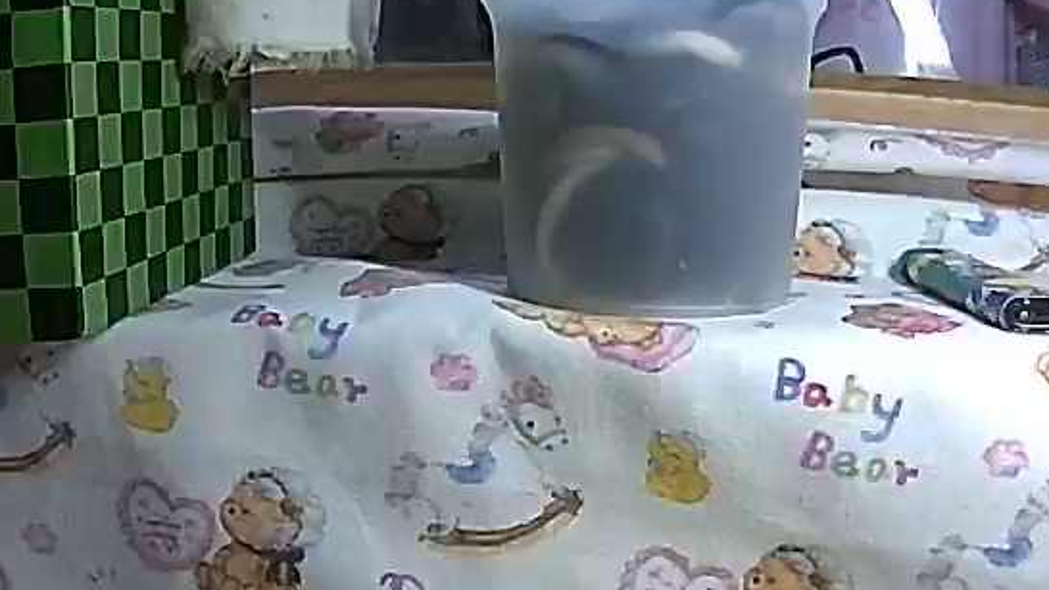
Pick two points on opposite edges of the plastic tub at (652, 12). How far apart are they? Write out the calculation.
Physical size ≈ 7.5 cm
Edge pixels: (500, 102), (804, 102)
Size in the image = 804 − 500 = 304 px
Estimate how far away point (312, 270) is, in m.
0.331
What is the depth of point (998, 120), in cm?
37.9
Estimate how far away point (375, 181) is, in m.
0.373
